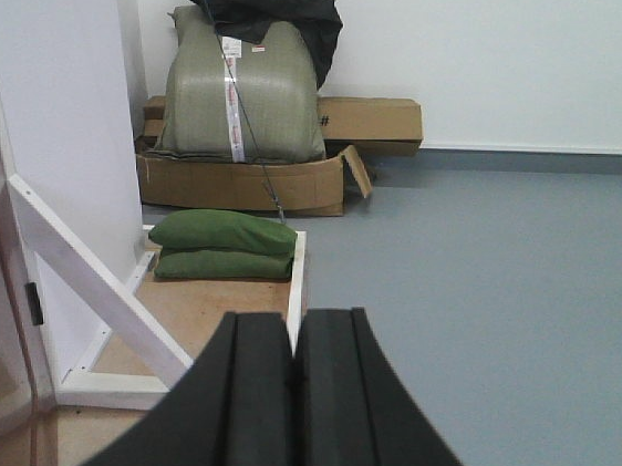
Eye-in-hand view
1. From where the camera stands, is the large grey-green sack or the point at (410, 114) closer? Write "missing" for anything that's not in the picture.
large grey-green sack
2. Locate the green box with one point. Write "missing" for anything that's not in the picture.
missing
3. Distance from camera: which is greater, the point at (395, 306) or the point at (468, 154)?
point at (468, 154)
